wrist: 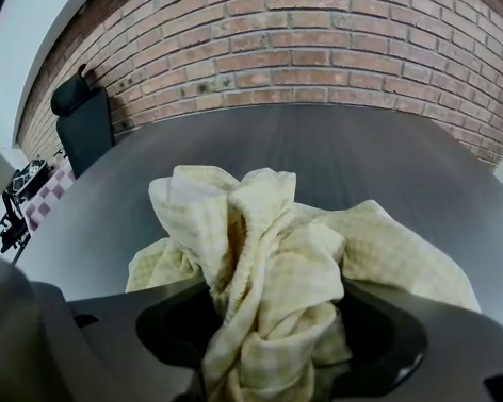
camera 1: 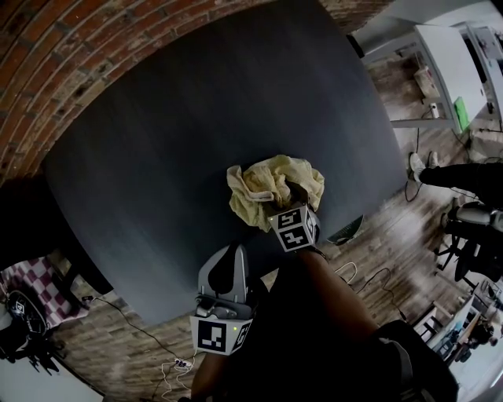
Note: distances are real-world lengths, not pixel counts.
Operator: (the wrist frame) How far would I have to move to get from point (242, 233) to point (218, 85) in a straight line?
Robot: 22.7 in or so.
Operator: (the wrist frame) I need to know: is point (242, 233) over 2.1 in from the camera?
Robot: Yes
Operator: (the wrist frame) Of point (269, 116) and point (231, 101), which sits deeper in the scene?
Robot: It would be point (231, 101).
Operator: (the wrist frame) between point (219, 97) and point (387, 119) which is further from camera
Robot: It's point (219, 97).
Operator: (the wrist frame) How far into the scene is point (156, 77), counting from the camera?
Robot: Point (156, 77) sits about 19.0 in away.
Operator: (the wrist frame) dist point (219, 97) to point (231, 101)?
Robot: Just about 1.7 in.
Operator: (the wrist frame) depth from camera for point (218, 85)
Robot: Looks like 18.7 in.
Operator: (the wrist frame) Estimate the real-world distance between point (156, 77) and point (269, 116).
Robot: About 18.9 in, straight-line.
